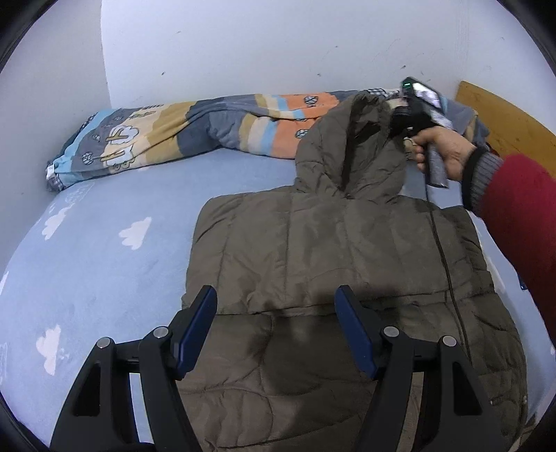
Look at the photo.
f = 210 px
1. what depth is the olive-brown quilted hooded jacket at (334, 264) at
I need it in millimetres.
208mm.
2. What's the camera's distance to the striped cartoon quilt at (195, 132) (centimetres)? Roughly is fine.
51cm.
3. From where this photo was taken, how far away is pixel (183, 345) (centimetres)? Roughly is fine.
7cm.
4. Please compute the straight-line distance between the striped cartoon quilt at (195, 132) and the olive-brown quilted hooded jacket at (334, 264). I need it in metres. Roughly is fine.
0.52m.
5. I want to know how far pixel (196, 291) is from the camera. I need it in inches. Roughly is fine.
9in.
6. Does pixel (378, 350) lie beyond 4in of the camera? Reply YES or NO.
NO.
